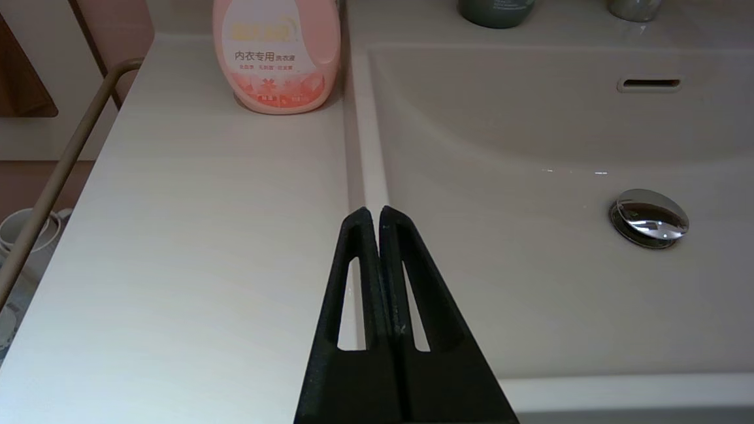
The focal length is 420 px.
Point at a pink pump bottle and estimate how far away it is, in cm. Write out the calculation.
Location: (277, 34)
Edge pixels: (217, 57), (340, 57)
Apparent size = 340 − 217 = 123 px
Physical size ≈ 11.6 cm
Distance = focal length × physical size / apparent size = 420 × 11.6 / 123 = 39.6 cm
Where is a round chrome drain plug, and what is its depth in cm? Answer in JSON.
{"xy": [649, 219], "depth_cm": 42.0}
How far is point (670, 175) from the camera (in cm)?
47.6
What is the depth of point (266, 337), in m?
0.305
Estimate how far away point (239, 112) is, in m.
0.452
